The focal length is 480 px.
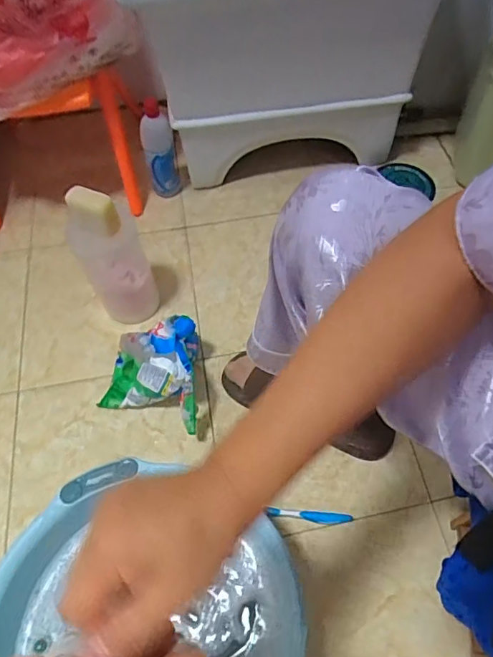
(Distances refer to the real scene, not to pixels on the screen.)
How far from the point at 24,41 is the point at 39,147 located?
16.32 inches

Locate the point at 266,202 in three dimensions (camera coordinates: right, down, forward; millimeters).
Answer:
(47, -280, 1064)

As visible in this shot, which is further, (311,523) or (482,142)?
(482,142)

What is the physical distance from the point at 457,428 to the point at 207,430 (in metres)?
0.483

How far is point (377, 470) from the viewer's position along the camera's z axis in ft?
2.427

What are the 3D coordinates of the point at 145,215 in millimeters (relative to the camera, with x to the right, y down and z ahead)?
(-215, -246, 1062)

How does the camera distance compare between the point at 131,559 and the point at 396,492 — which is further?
the point at 396,492

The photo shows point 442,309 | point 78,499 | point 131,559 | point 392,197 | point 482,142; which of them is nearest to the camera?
point 131,559

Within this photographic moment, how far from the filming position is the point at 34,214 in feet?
3.474

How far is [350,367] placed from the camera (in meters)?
0.285

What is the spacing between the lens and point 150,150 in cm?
94.9

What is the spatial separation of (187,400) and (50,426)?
0.240m

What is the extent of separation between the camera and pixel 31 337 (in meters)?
0.908

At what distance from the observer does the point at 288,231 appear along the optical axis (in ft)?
1.237

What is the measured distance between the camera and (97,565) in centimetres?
25.2

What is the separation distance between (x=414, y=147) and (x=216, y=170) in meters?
0.469

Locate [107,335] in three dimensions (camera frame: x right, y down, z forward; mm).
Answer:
(-249, 12, 899)

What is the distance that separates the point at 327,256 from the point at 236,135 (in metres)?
0.698

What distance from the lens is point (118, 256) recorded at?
77.0 cm

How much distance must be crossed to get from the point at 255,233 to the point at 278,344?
18.04 inches

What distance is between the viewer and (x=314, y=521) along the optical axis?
0.715m

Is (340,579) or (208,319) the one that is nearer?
(340,579)

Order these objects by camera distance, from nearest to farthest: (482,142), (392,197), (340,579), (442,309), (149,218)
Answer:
(442,309) → (392,197) → (340,579) → (482,142) → (149,218)
